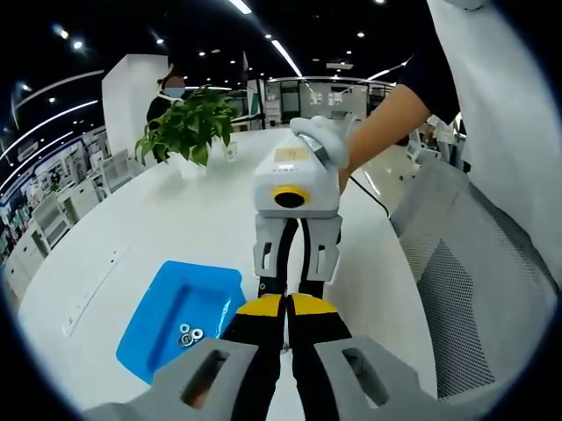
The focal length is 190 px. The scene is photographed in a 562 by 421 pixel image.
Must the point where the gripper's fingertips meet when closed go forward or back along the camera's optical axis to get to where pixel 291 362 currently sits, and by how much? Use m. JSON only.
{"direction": "forward", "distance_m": 0.033}

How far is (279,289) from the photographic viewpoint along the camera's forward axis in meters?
0.157

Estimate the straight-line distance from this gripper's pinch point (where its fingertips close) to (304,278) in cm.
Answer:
4.3

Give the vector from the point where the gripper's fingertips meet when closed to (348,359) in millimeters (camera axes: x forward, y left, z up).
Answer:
(-68, -19, 5)

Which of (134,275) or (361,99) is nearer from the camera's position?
(134,275)

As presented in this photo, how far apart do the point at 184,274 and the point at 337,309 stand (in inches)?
8.23

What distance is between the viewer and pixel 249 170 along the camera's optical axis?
0.650m

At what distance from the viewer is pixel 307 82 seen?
15.132 feet

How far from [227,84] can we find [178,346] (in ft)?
19.059

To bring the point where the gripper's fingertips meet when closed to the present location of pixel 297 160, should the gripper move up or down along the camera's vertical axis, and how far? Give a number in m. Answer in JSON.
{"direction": "up", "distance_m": 0.093}

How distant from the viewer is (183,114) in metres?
0.490

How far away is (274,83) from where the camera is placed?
4663 millimetres

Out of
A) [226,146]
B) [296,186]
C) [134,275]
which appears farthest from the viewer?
[226,146]

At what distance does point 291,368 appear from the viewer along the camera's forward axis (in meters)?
0.142

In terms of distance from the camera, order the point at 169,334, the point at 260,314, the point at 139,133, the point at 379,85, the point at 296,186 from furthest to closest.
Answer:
the point at 379,85 → the point at 139,133 → the point at 169,334 → the point at 296,186 → the point at 260,314

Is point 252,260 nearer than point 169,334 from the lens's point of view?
No

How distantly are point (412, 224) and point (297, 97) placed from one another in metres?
5.737

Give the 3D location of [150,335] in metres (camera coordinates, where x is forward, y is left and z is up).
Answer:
(0.146, 0.170, -0.158)

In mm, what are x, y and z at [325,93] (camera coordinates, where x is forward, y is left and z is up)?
(4746, -1234, 3588)

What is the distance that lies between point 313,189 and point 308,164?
0.019 m

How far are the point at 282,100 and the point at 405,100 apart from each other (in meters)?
5.753

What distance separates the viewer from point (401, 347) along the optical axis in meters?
0.138

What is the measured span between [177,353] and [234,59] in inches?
204.72

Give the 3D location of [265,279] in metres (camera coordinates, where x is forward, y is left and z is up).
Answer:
(0.162, 0.018, -0.063)

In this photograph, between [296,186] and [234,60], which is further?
[234,60]

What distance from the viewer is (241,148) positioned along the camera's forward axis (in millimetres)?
988

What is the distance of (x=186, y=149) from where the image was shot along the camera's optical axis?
1.675 ft
